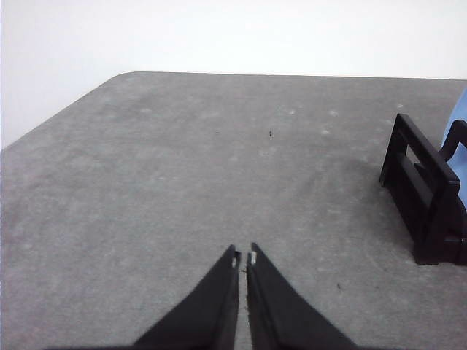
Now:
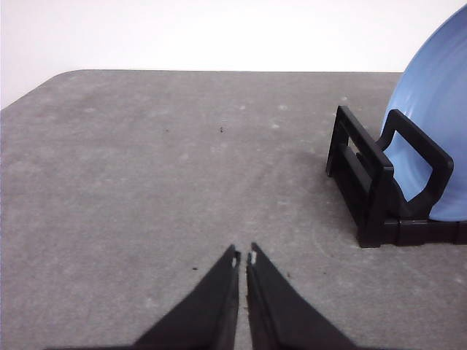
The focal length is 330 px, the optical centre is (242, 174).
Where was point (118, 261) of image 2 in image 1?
[170, 257]
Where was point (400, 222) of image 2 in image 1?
[462, 240]
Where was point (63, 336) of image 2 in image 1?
[119, 325]
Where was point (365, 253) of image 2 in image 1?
[422, 270]
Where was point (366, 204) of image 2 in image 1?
[426, 219]
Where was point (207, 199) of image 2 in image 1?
[256, 202]
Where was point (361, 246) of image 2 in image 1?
[417, 263]
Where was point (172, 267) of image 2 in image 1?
hidden
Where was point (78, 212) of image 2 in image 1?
[134, 207]
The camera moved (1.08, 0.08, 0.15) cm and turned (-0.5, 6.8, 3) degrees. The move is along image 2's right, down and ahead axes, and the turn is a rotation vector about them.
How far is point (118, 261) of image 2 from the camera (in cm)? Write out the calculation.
In image 1: (170, 257)
Lens distortion: small
Corrected for the turn = (170, 257) rotated by (0.5, -6.8, -3) degrees = (132, 261)
Parallax in x = 132 - 118 = 14 px
Pixels from centre = 132 - 242 = -110 px
Depth = (focal length × move right - pixels from centre × move ahead) / parallax = (330 × 1.08 - (-110) × 0.15) / 14 = (356.4 - (-16.5)) / 14 = 372.9 / 14 = 26.6 cm
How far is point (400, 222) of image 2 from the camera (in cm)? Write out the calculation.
In image 1: (462, 240)
Lens distortion: small
Corrected for the turn = (462, 240) rotated by (0.5, -6.8, -3) degrees = (412, 223)
Parallax in x = 412 - 400 = 12 px
Pixels from centre = 412 - 242 = 170 px
Depth = (focal length × move right - pixels from centre × move ahead) / parallax = (330 × 1.08 - 170 × 0.15) / 12 = (356.4 - 25.5) / 12 = 330.9 / 12 = 27.6 cm
